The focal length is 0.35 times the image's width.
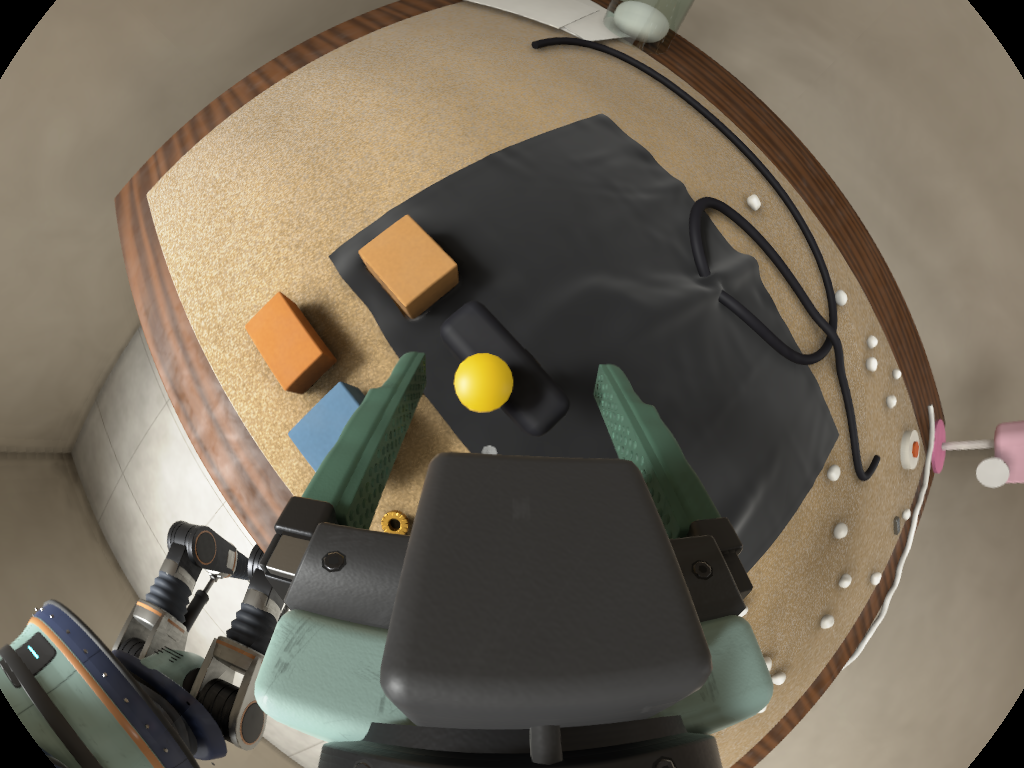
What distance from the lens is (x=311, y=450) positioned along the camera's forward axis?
1.002 ft

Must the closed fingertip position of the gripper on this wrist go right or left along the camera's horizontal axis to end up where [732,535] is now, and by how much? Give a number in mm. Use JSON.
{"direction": "right", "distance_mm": 55}

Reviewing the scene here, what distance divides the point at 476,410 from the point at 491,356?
19 mm

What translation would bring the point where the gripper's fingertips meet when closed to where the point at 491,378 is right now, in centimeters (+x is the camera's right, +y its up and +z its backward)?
(-0.7, -0.3, 5.0)

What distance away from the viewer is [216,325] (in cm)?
36.1

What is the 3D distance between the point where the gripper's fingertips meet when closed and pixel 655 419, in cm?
7.1

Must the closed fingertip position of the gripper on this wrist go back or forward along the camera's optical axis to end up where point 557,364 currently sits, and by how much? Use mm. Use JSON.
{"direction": "forward", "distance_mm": 235}

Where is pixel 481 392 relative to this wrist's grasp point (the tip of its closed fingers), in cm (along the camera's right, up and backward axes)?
(-1.0, -0.7, 5.1)

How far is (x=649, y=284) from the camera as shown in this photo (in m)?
0.427

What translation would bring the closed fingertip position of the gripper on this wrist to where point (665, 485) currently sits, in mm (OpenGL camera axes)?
(43, -33, 76)

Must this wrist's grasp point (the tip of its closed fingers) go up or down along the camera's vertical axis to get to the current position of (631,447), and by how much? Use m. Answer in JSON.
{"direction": "down", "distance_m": 0.027}

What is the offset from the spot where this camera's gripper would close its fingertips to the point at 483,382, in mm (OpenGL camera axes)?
(-9, -4, 51)

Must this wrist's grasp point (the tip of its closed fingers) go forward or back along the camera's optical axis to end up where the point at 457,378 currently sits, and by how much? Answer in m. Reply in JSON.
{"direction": "back", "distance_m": 0.049}

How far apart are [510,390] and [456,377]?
0.061 ft

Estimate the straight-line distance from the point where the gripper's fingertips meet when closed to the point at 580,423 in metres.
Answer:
0.248

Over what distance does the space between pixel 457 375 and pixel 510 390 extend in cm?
1.9

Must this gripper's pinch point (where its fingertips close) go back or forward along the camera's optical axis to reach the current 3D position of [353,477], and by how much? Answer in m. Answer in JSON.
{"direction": "back", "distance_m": 0.082}

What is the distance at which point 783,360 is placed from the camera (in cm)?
44.9

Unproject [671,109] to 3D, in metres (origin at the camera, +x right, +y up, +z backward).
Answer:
(0.305, 0.524, -0.497)

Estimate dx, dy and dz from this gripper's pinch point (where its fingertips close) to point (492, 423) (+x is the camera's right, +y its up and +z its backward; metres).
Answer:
(-0.021, -0.047, -0.213)
